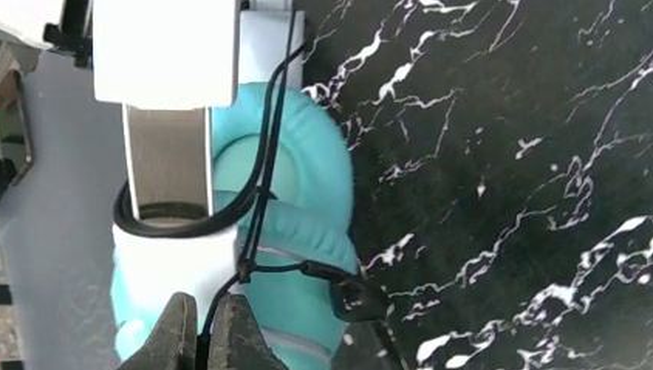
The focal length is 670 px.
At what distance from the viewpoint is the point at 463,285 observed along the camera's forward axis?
399mm

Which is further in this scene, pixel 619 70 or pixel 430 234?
pixel 430 234

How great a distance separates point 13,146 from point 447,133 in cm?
64.2

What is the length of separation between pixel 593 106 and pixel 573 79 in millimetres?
18

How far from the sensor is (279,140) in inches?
10.31

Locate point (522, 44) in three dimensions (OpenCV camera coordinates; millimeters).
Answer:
(107, -78, 395)

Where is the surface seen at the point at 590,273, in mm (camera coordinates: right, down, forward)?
(131, 45, 353)

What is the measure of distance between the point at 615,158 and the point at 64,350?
600 mm

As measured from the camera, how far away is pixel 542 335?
0.36m

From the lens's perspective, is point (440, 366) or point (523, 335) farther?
point (440, 366)

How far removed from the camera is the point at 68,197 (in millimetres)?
742

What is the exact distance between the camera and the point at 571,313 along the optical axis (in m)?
0.36

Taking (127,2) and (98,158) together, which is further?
(98,158)

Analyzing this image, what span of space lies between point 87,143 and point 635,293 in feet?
1.88

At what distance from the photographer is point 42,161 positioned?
79.7cm

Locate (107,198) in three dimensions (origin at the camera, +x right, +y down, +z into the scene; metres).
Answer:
(-0.231, 0.015, 0.684)

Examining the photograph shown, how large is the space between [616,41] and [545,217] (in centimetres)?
9.5

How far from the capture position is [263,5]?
0.29 m

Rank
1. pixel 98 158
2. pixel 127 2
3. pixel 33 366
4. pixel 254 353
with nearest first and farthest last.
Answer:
1. pixel 254 353
2. pixel 127 2
3. pixel 98 158
4. pixel 33 366

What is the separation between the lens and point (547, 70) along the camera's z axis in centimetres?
38.4

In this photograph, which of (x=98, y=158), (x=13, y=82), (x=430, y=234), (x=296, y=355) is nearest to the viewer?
(x=296, y=355)

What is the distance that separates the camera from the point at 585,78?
36.9 centimetres

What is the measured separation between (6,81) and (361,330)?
2.182 feet
